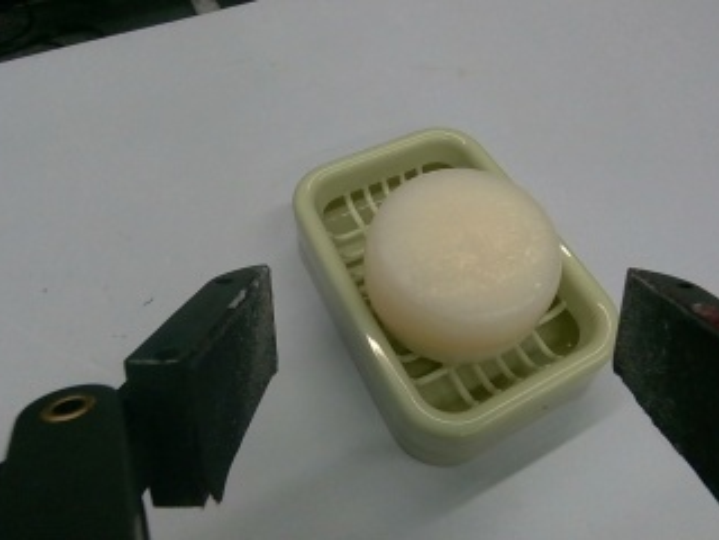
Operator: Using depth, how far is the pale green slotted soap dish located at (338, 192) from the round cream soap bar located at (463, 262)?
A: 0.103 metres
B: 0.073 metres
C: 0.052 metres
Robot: B
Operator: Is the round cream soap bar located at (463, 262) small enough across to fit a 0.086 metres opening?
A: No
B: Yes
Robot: B
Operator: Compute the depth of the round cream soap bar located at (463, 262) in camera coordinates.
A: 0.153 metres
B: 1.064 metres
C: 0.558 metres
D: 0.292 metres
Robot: A
